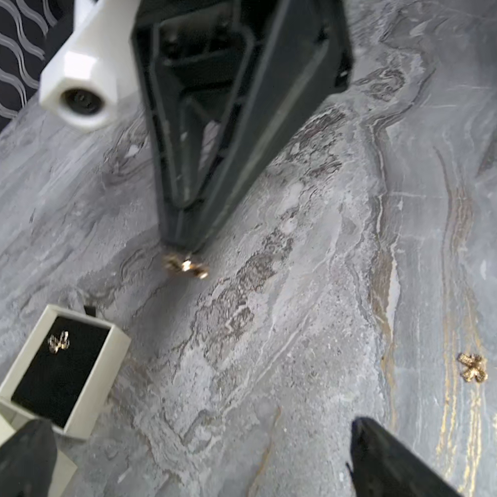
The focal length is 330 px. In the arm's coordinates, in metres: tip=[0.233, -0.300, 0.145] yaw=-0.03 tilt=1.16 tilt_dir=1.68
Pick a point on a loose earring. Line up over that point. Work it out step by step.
Loose earring: at (471, 367)
Going straight down, the gripper lands at: (273, 485)
Gap right in the picture ≈ 0.125 m
Gap up in the picture ≈ 0.052 m
Picture right, in the arm's axes = (cos(yaw), sin(yaw)) = (cos(-0.03), sin(-0.03)) = (1.000, -0.030)
Picture up, in the arm's axes = (-sin(yaw), cos(yaw)) = (0.030, 1.000)
Move = gap right × picture right + gap up × picture up = 0.125 × (1.000, -0.030) + 0.052 × (0.030, 1.000) = (0.127, 0.048) m
Target = tip + move = (0.233, -0.300) + (0.127, 0.048) = (0.360, -0.252) m
Length of the move = √(0.127² + 0.048²) = 0.136 m
Already lined up (within 0.02 m)? 0.136 ≥ 0.02, so no
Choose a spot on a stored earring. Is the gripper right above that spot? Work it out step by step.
Stored earring: at (59, 342)
Going straight down, the gripper lands at: (273, 485)
Gap right in the picture ≈ -0.160 m
Gap up in the picture ≈ 0.094 m
Picture right, in the arm's axes = (cos(yaw), sin(yaw)) = (cos(-0.03), sin(-0.03)) = (1.000, -0.030)
Picture up, in the arm's axes = (-sin(yaw), cos(yaw)) = (0.030, 1.000)
Move = gap right × picture right + gap up × picture up = -0.160 × (1.000, -0.030) + 0.094 × (0.030, 1.000) = (-0.157, 0.099) m
Target = tip + move = (0.233, -0.300) + (-0.157, 0.099) = (0.076, -0.201) m
Length of the move = √((-0.157)² + 0.099²) = 0.186 m
Lined up (within 0.02 m)? 0.186 ≥ 0.02, so no
